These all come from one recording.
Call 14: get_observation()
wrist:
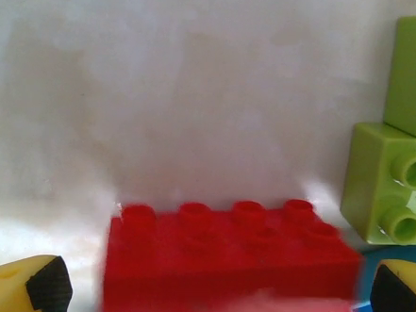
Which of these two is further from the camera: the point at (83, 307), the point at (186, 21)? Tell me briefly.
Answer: It's the point at (83, 307).
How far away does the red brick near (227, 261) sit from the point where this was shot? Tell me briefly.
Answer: Close to 91 mm.
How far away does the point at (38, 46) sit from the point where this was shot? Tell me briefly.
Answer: 101 mm.
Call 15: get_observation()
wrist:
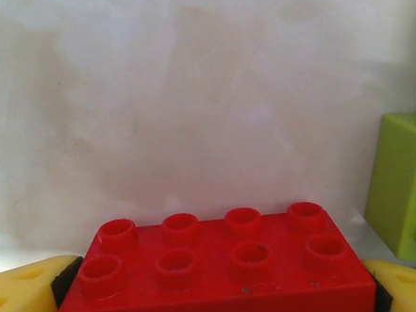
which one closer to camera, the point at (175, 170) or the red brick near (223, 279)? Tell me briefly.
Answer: The red brick near (223, 279), by the look of it.
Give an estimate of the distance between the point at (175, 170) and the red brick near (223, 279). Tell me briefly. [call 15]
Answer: About 33 mm apart.
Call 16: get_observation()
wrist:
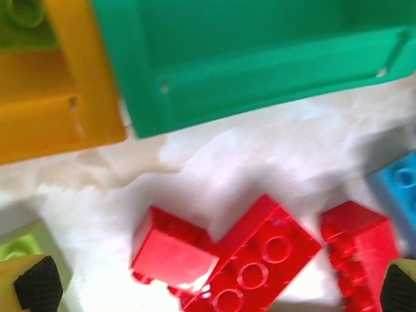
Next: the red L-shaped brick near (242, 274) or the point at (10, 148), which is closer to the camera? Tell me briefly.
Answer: The point at (10, 148).
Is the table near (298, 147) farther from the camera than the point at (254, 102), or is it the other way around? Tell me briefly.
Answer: I think the table near (298, 147).
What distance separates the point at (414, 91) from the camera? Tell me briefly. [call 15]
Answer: Maybe 93 mm.
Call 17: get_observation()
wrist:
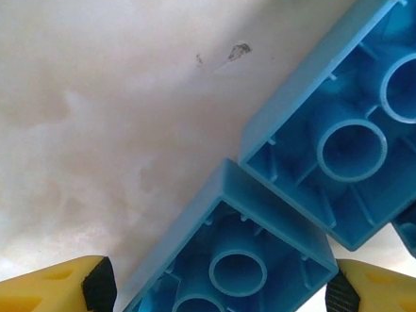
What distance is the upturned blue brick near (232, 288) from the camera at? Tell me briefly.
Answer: It's about 86 mm away.
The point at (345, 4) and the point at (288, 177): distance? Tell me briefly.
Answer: ~41 mm
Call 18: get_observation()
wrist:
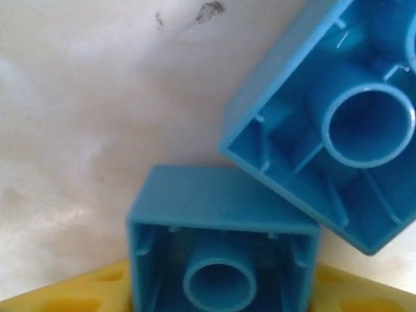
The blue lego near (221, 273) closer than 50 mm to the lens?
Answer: No.
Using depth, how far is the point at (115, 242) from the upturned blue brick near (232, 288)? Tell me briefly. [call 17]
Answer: The distance is about 42 mm.
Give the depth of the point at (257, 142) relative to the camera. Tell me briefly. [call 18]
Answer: Looks like 60 mm.
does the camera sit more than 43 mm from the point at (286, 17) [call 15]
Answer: Yes.
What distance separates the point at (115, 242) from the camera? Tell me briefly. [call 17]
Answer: Maybe 112 mm.
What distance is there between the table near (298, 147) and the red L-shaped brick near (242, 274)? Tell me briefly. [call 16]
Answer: About 67 mm, straight-line.
